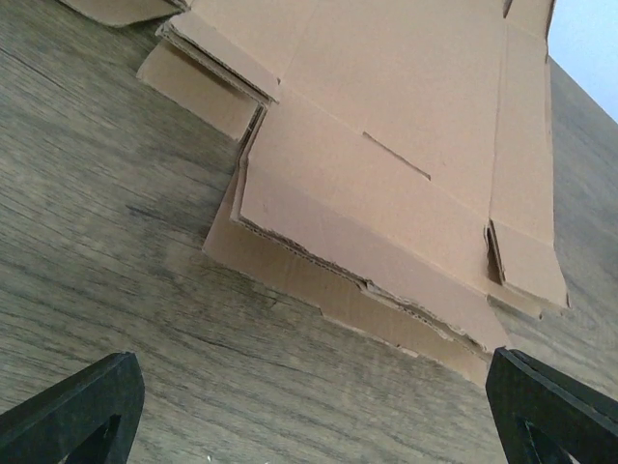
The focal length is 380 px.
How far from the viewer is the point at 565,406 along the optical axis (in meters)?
0.066

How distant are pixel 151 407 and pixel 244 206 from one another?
86mm

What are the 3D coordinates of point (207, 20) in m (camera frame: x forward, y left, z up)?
(0.205, 0.058, 0.117)

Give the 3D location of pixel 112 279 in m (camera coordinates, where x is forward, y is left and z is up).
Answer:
(0.150, 0.080, -0.018)

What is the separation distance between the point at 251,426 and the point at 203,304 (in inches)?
2.18

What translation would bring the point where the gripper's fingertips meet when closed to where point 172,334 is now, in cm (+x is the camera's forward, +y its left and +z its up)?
(6.0, 5.8, -0.6)

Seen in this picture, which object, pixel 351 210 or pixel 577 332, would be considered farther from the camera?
pixel 577 332

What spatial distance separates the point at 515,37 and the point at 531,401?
1.483 ft

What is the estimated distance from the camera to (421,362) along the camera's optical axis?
21.6 centimetres

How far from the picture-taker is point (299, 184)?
20.2cm

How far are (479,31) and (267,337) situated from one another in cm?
36.5

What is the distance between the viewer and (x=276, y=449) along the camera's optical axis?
0.530 feet

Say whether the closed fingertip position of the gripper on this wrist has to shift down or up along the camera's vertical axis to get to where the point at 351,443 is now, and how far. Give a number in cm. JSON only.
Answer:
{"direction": "down", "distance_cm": 6.5}

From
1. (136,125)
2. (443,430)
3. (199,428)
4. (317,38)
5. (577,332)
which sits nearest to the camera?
(199,428)

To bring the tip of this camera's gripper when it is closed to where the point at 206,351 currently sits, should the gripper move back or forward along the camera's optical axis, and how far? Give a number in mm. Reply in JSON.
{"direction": "forward", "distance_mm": 65}

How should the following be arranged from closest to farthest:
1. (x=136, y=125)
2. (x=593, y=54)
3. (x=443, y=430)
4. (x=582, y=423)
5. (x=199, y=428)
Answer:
1. (x=582, y=423)
2. (x=199, y=428)
3. (x=136, y=125)
4. (x=443, y=430)
5. (x=593, y=54)

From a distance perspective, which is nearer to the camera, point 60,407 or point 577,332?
point 60,407

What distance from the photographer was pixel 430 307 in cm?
18.0

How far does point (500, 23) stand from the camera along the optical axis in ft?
1.315

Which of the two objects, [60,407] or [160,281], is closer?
[60,407]

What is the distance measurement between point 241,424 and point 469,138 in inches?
10.38

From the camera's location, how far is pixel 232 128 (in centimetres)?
19.5

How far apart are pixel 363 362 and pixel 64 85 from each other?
191 mm

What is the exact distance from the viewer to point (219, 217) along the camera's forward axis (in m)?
0.181

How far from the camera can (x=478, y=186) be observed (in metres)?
0.288

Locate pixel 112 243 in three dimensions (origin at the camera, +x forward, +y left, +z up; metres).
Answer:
(0.154, 0.082, -0.003)

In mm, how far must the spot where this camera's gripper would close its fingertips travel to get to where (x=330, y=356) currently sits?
97
